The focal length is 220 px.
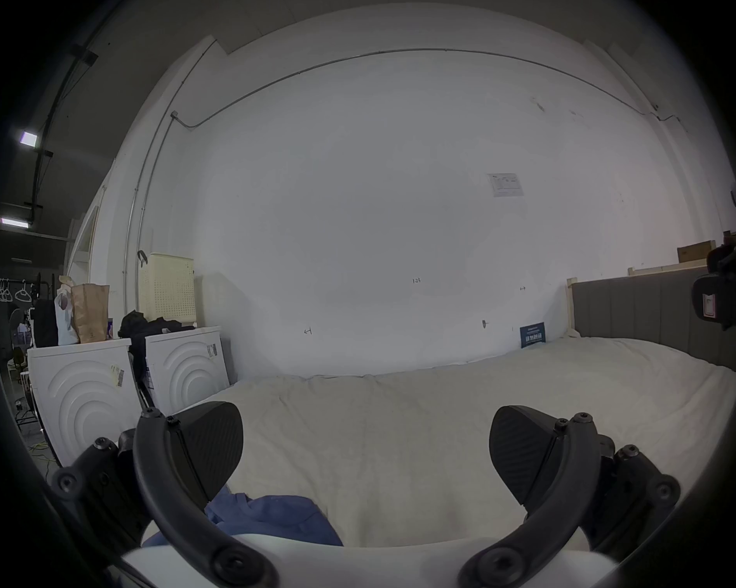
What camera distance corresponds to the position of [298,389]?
92.3cm

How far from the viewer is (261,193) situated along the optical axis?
4.344ft

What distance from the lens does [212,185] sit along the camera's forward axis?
4.665 feet

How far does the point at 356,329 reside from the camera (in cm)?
118.1

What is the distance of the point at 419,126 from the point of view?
3.832ft

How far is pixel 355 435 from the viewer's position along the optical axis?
1.722 ft

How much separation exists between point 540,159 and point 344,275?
1.566m

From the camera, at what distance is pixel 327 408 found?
0.716 meters

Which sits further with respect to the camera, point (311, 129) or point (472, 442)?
point (311, 129)

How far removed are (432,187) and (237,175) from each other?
1.433m

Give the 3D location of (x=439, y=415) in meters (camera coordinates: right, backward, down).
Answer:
(0.209, -0.563, 0.356)

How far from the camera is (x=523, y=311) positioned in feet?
3.416

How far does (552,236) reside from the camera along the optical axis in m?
1.019

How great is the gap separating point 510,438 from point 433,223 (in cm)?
120.3

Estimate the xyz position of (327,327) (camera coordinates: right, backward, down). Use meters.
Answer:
(-0.222, -1.208, 0.185)

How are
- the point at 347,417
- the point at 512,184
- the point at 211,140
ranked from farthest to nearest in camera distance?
the point at 211,140 > the point at 512,184 > the point at 347,417

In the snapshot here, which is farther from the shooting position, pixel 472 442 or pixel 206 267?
pixel 206 267

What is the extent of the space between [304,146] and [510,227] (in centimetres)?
143.7

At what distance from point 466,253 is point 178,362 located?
1.627 m

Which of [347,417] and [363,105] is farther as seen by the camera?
[363,105]

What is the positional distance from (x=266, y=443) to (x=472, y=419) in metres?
0.571

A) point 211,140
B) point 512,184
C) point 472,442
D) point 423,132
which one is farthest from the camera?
point 211,140

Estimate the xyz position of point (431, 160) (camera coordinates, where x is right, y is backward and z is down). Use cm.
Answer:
(38.2, -115.1, -81.2)
